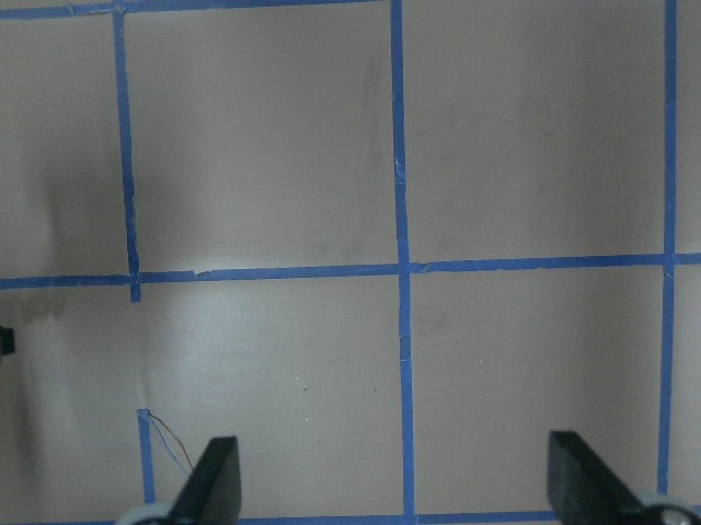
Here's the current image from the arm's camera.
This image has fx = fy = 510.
Query: the depth at the point at (214, 473)? Report lengths in cm.
Result: 12.4
Query: Estimate the distance that separates the point at (53, 57) and the point at (570, 146). Report lengths in cm.
Result: 46.4
Query: how about the point at (570, 146), is it farther than 70 cm from the camera
Result: Nope
